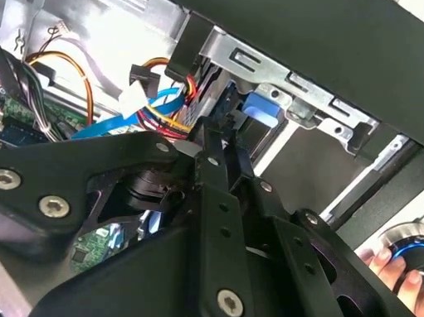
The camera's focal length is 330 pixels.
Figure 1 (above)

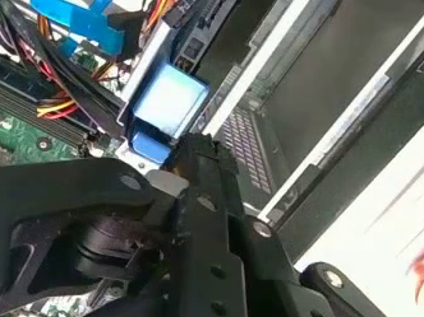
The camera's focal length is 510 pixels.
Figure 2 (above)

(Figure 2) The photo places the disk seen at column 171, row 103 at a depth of 212 mm.
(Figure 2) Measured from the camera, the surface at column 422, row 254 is 459 mm away.
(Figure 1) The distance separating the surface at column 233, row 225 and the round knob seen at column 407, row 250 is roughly 385 mm.
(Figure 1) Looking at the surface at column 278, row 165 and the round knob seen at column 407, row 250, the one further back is the round knob seen at column 407, row 250.
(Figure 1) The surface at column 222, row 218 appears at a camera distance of 85 mm.
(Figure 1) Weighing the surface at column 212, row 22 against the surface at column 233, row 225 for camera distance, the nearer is the surface at column 233, row 225.
